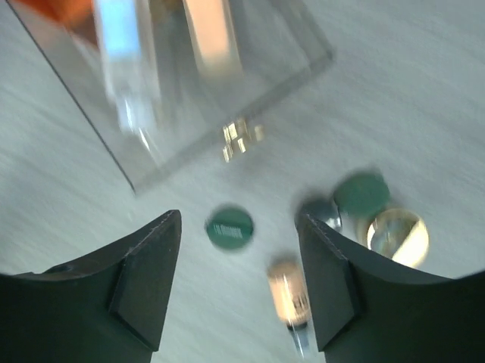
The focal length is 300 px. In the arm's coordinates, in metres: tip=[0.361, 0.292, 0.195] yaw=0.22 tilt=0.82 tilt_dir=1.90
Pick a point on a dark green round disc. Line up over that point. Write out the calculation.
Dark green round disc: at (229, 228)
Where the gripper would land: (259, 187)
Offset right in the picture ≈ -0.032 m
Offset up in the picture ≈ -0.045 m
Picture right, in the arm's axes = (cos(yaw), sin(yaw)) = (cos(0.22), sin(0.22)) = (0.976, 0.218)
Picture up, in the arm's axes = (-sin(yaw), cos(yaw)) = (-0.218, 0.976)
Move = offset right × picture right + offset up × picture up = -0.032 × (0.976, 0.218) + (-0.045) × (-0.218, 0.976) = (-0.021, -0.051) m
Goal = tip + move = (0.361, 0.292) + (-0.021, -0.051) = (0.340, 0.241) m
Distance to move = √((-0.021)² + (-0.051)²) = 0.055 m
Lined up already (within 0.02 m)? 0.055 ≥ 0.02, so no
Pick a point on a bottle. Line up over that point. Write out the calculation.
Bottle: at (123, 20)
Where the gripper would land: (259, 187)
Offset right in the picture ≈ -0.090 m
Offset up in the picture ≈ 0.127 m
Picture right, in the arm's axes = (cos(yaw), sin(yaw)) = (cos(0.22), sin(0.22)) = (0.976, 0.218)
Picture up, in the arm's axes = (-sin(yaw), cos(yaw)) = (-0.218, 0.976)
Move = offset right × picture right + offset up × picture up = -0.090 × (0.976, 0.218) + 0.127 × (-0.218, 0.976) = (-0.116, 0.104) m
Goal = tip + move = (0.361, 0.292) + (-0.116, 0.104) = (0.245, 0.396) m
Distance to move = √((-0.116)² + 0.104²) = 0.156 m
Lined up already (within 0.02 m)? 0.156 ≥ 0.02, so no
